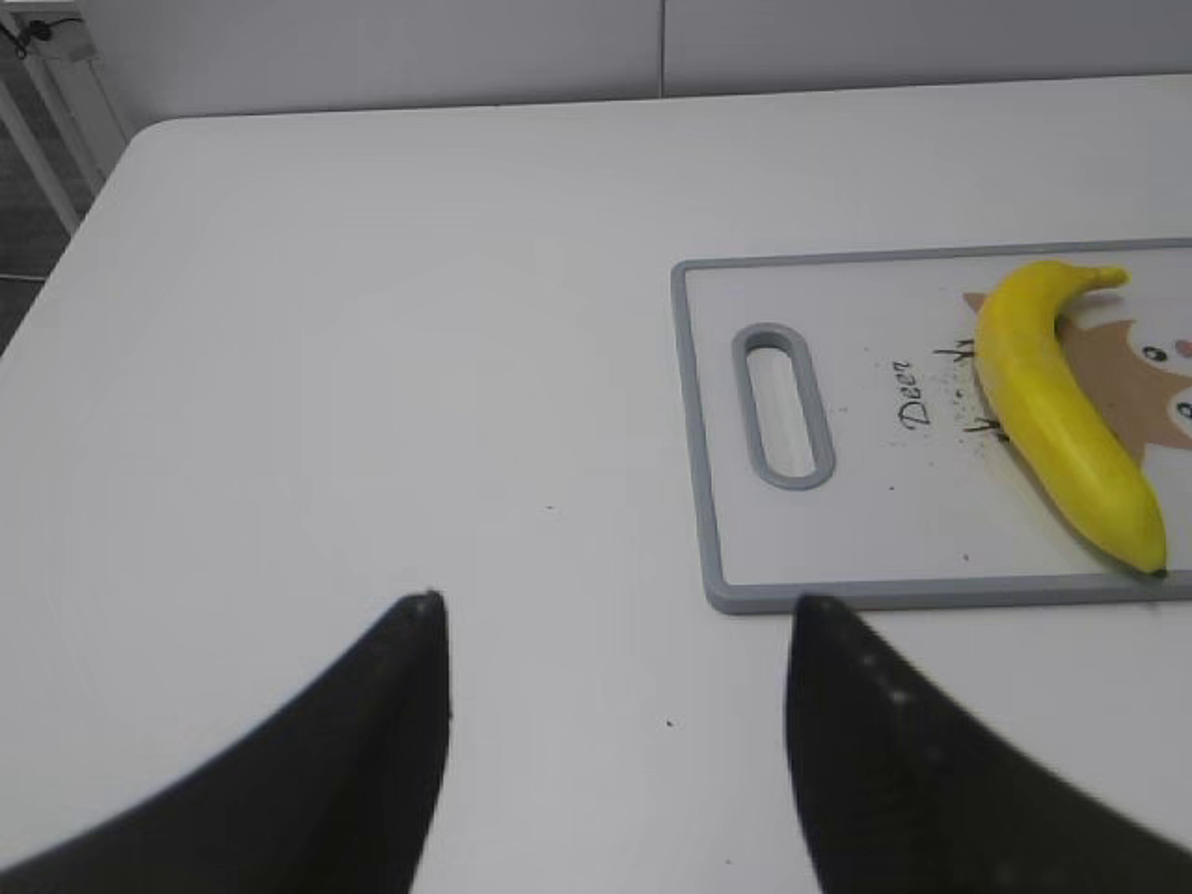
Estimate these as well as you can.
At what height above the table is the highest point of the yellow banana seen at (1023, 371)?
4.0 cm.
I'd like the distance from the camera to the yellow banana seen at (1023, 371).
42.7 cm.
